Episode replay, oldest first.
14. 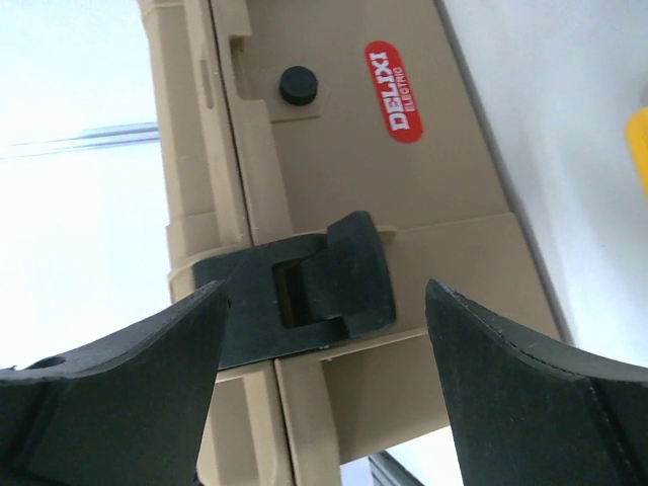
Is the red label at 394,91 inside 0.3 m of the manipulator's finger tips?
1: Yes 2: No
1

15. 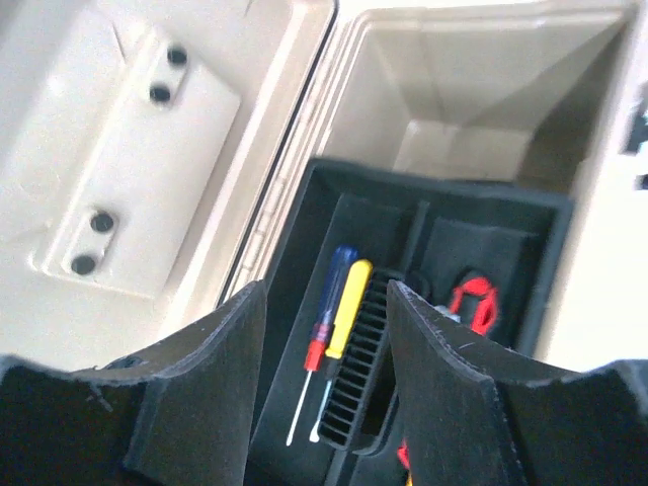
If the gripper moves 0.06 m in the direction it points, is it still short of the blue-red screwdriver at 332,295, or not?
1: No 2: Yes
2

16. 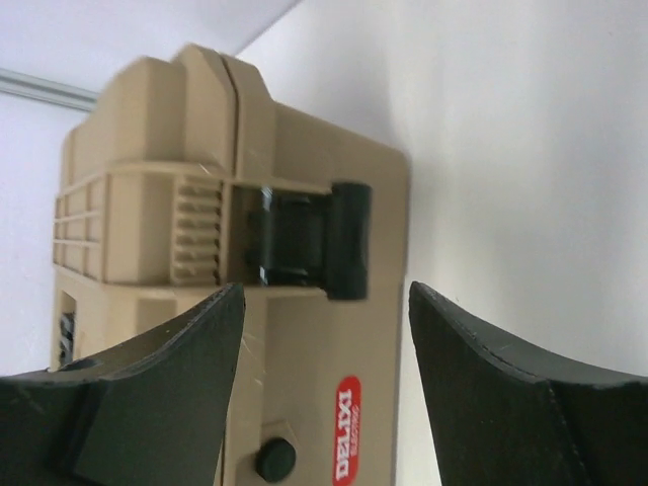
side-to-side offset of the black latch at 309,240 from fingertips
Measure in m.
left by 0.009 m

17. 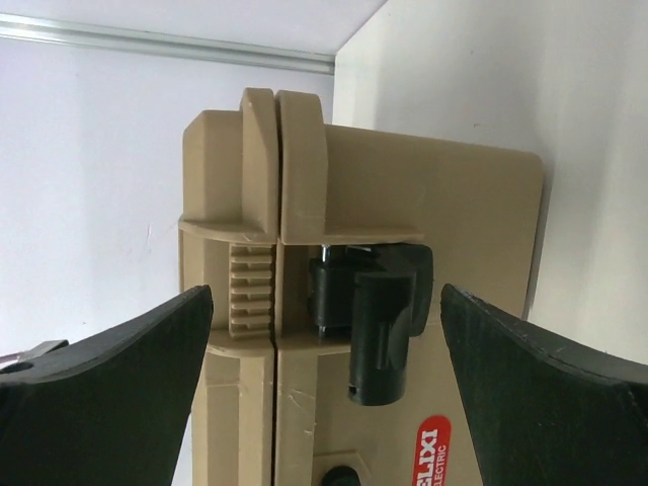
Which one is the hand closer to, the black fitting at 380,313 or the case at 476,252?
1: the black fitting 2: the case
1

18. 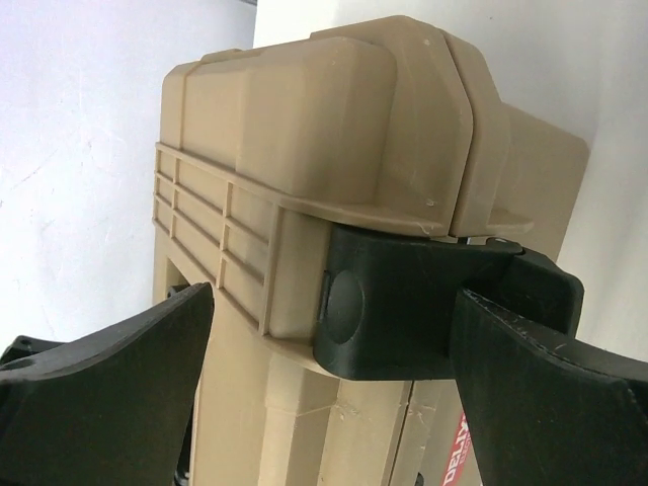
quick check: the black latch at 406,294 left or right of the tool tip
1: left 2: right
2

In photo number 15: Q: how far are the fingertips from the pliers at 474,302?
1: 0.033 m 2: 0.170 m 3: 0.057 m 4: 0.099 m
2

